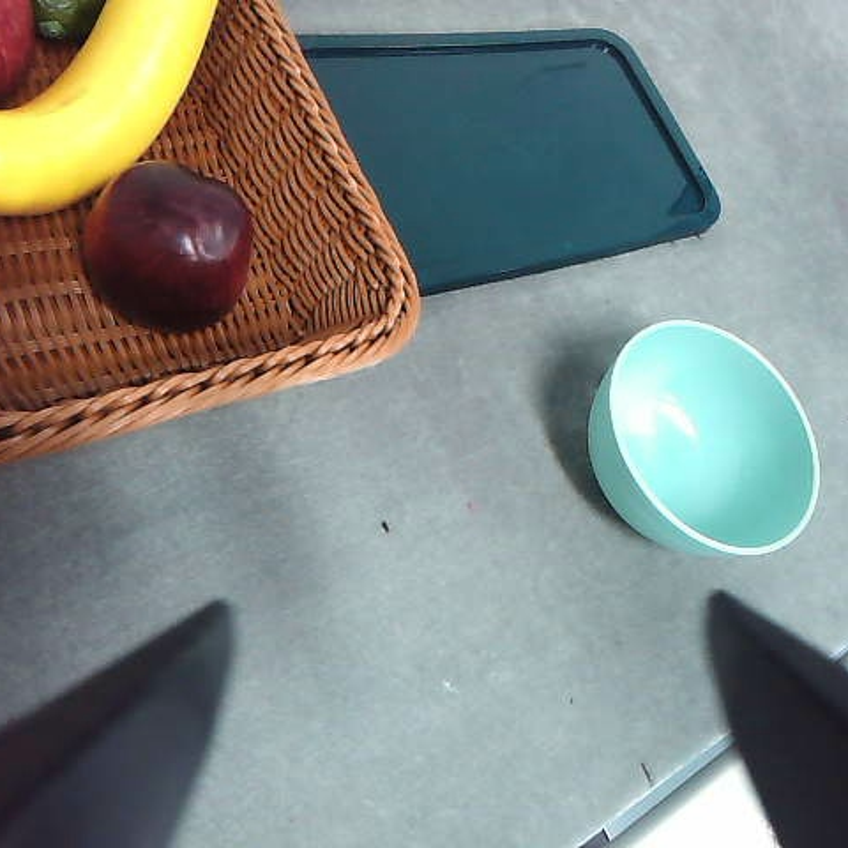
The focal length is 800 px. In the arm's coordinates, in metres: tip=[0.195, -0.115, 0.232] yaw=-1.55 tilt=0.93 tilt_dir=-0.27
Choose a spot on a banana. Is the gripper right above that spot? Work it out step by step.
Banana: pixel (32, 158)
Going straight down, the gripper lands at: (272, 775)
Gap right in the picture ≈ -0.122 m
Gap up in the picture ≈ 0.199 m
Picture right, in the arm's axes = (cos(yaw), sin(yaw)) = (cos(-1.55), sin(-1.55)) = (0.021, -1.000)
Picture up, in the arm's axes = (-sin(yaw), cos(yaw)) = (1.000, 0.021)
Move = gap right · picture right + gap up · picture up = -0.122 · (0.021, -1.000) + 0.199 · (1.000, 0.021) = (0.196, 0.126) m
Target = tip + move = (0.195, -0.115) + (0.196, 0.126) = (0.391, 0.011) m
Distance to move = √(0.196² + 0.126²) = 0.233 m
Lined up (within 0.02 m)? 0.233 ≥ 0.02, so no
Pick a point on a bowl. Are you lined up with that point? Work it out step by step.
Bowl: pixel (704, 460)
Going straight down, the gripper lands at: (272, 775)
Gap right in the picture ≈ 0.210 m
Gap up in the picture ≈ 0.164 m
Picture right, in the arm's axes = (cos(yaw), sin(yaw)) = (cos(-1.55), sin(-1.55)) = (0.021, -1.000)
Picture up, in the arm's axes = (-sin(yaw), cos(yaw)) = (1.000, 0.021)
Move = gap right · picture right + gap up · picture up = 0.210 · (0.021, -1.000) + 0.164 · (1.000, 0.021) = (0.168, -0.207) m
Target = tip + move = (0.195, -0.115) + (0.168, -0.207) = (0.363, -0.322) m
Distance to move = √(0.168² + (-0.207)²) = 0.267 m
Lined up (within 0.02 m)? 0.267 ≥ 0.02, so no
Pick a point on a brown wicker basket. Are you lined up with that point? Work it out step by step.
Brown wicker basket: pixel (18, 366)
Going straight down, the gripper lands at: (272, 775)
Gap right in the picture ≈ -0.116 m
Gap up in the picture ≈ 0.137 m
Picture right, in the arm's axes = (cos(yaw), sin(yaw)) = (cos(-1.55), sin(-1.55)) = (0.021, -1.000)
Picture up, in the arm's axes = (-sin(yaw), cos(yaw)) = (1.000, 0.021)
Move = gap right · picture right + gap up · picture up = -0.116 · (0.021, -1.000) + 0.137 · (1.000, 0.021) = (0.135, 0.119) m
Target = tip + move = (0.195, -0.115) + (0.135, 0.119) = (0.330, 0.004) m
Distance to move = √(0.135² + 0.119²) = 0.180 m
Lined up (within 0.02 m)? 0.180 ≥ 0.02, so no
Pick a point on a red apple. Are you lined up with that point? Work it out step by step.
Red apple: pixel (166, 234)
Going straight down, the gripper lands at: (272, 775)
Gap right in the picture ≈ -0.070 m
Gap up in the picture ≈ 0.167 m
Picture right, in the arm's axes = (cos(yaw), sin(yaw)) = (cos(-1.55), sin(-1.55)) = (0.021, -1.000)
Picture up, in the arm's axes = (-sin(yaw), cos(yaw)) = (1.000, 0.021)
Move = gap right · picture right + gap up · picture up = -0.070 · (0.021, -1.000) + 0.167 · (1.000, 0.021) = (0.166, 0.074) m
Target = tip + move = (0.195, -0.115) + (0.166, 0.074) = (0.361, -0.041) m
Distance to move = √(0.166² + 0.074²) = 0.182 m
Lined up (within 0.02 m)? 0.182 ≥ 0.02, so no
